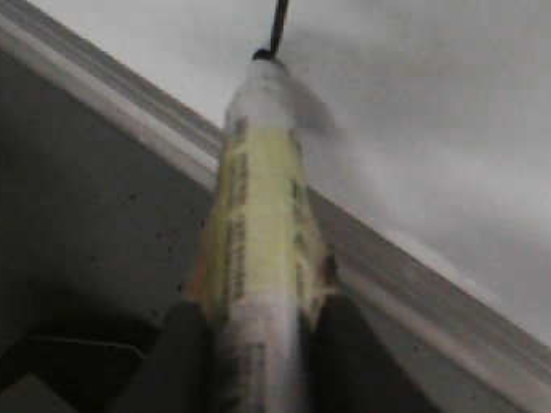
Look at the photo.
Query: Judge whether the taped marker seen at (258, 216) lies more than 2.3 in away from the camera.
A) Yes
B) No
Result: A)
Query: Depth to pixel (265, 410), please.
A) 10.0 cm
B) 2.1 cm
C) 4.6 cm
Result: A)
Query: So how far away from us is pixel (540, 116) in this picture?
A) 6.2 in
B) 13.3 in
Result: A)
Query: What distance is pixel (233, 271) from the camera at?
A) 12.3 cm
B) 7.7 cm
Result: A)
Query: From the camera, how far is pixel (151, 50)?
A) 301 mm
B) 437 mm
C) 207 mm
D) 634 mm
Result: C)
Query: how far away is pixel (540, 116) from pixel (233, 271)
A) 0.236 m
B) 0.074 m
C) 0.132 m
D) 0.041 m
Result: B)
